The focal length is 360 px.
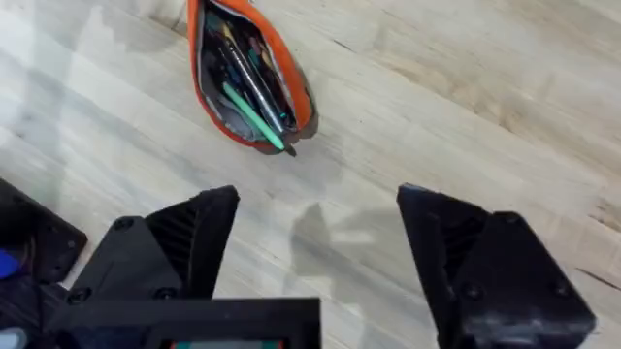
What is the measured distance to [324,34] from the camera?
0.456 meters

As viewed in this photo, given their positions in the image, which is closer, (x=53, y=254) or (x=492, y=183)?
(x=492, y=183)

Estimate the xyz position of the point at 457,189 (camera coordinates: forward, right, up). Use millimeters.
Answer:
(424, 170, -24)

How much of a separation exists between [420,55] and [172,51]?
32.4 cm

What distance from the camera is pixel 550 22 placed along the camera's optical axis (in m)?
0.431

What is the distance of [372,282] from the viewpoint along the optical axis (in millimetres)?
423

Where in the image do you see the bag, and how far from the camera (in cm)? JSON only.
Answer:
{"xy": [245, 82], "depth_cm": 41.5}

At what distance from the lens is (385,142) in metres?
0.436

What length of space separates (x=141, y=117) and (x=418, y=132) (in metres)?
0.358

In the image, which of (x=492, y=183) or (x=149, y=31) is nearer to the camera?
(x=492, y=183)

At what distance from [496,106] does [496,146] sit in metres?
0.050

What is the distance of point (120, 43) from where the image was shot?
0.481m

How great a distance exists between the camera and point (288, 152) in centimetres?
44.6

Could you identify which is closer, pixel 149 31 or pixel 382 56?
pixel 382 56

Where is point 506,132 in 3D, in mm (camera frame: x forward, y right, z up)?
(424, 230, 45)

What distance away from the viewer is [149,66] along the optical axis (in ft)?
1.556

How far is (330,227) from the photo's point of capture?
0.433 m

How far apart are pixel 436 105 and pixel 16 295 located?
22.57 inches
